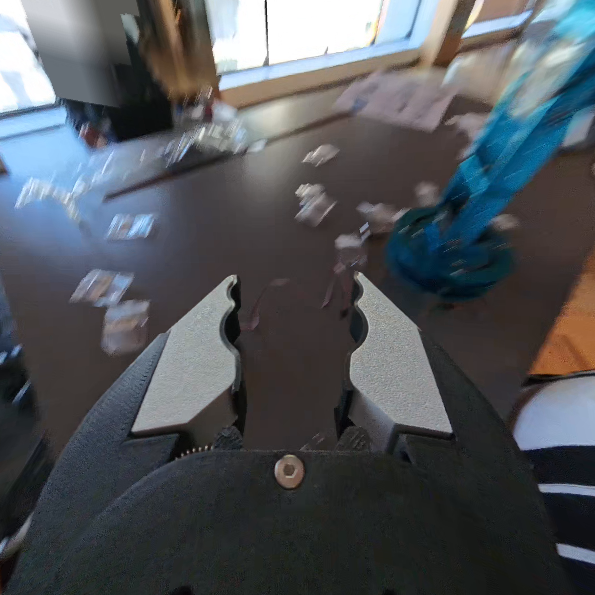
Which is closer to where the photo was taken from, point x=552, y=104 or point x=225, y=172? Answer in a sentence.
Between point x=225, y=172 and point x=552, y=104, the nearer to the camera turns out to be point x=552, y=104.
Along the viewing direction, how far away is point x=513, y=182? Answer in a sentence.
The depth of point x=513, y=182 is 18.9 cm.
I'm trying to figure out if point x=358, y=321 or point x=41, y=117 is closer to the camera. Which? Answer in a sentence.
Comparing how far point x=358, y=321 and point x=41, y=117 are from the camera, the nearer is point x=358, y=321.
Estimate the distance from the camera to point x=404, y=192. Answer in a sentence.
The photo places point x=404, y=192 at a depth of 45.5 cm.
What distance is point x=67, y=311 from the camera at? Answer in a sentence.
The z-distance from the camera to point x=67, y=311 is 28.5 cm.
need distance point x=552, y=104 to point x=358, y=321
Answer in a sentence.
As the crow flies, point x=552, y=104 to point x=358, y=321 is 19.0 cm.
